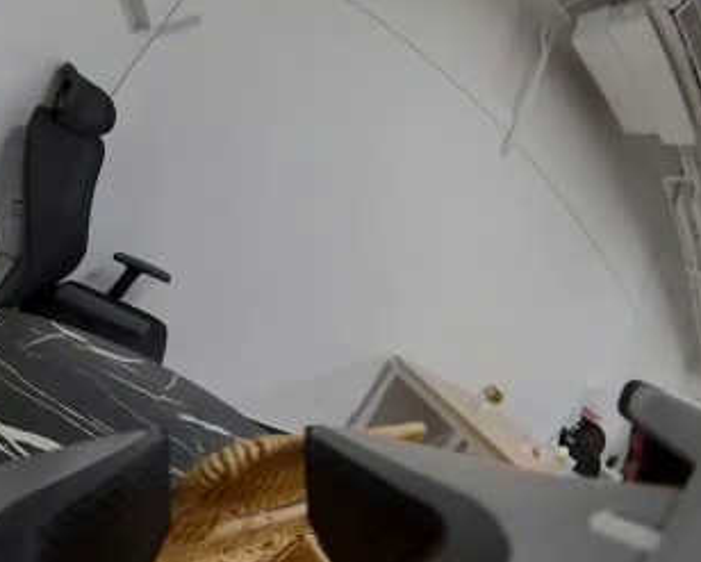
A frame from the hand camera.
Of the spot at [506, 21] and the spot at [128, 76], the one sitting further away is the spot at [506, 21].
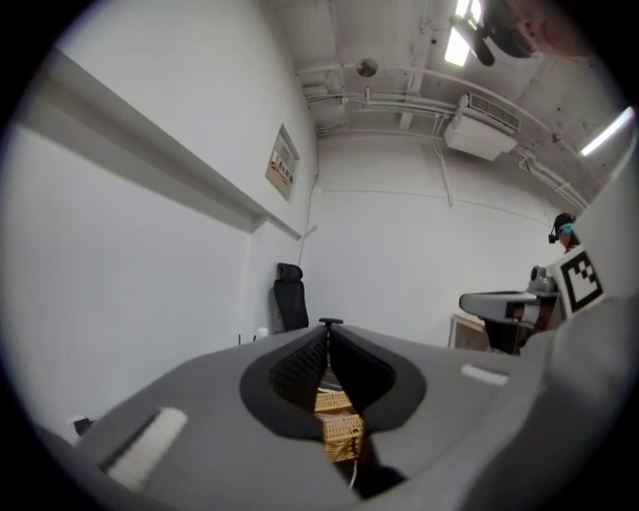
Of the spot at [450, 172] and the spot at [251, 247], the one sitting further away is the spot at [450, 172].
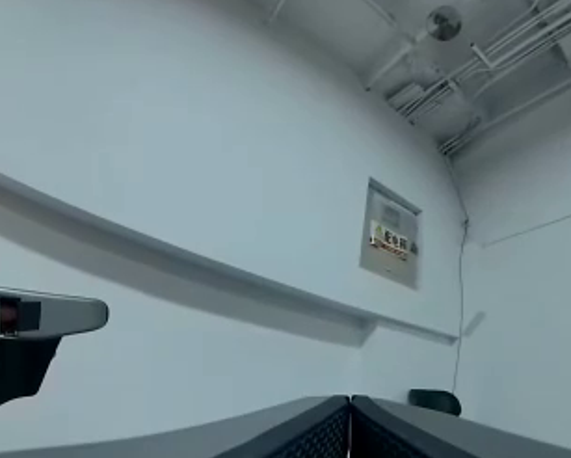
Of the spot at [209, 259] and the spot at [309, 177], the one sitting further away is the spot at [309, 177].
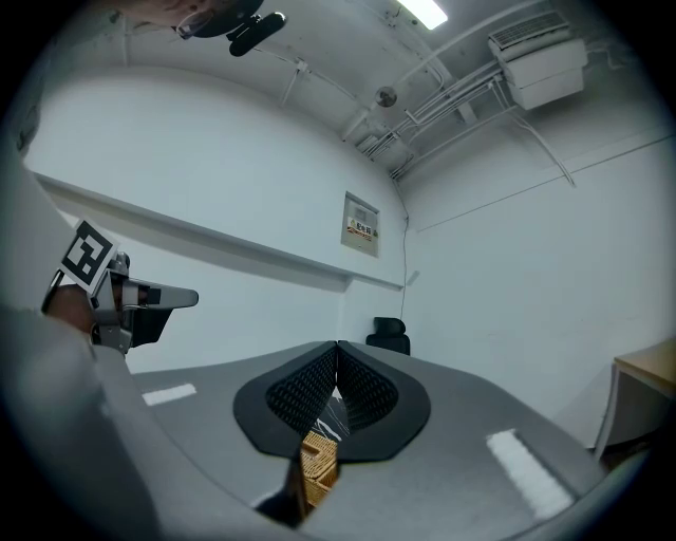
Of the spot at [300, 341] and the spot at [409, 155], the one sitting further away is the spot at [409, 155].
